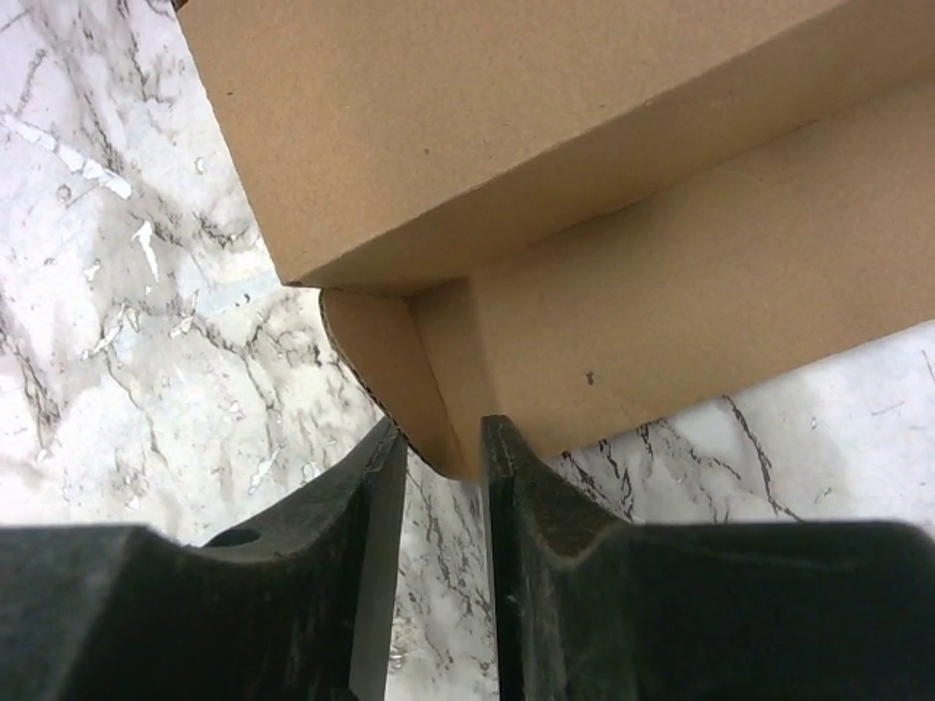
Counting only the direction the gripper points, the cardboard at pixel (786, 256) is ahead of the jaw tips by 28 mm.
The distance from the fingertips to the box at pixel (420, 145) is 72 mm.
The left/right displacement of the cardboard at pixel (786, 256) relative to the tool tip is 87 mm right.
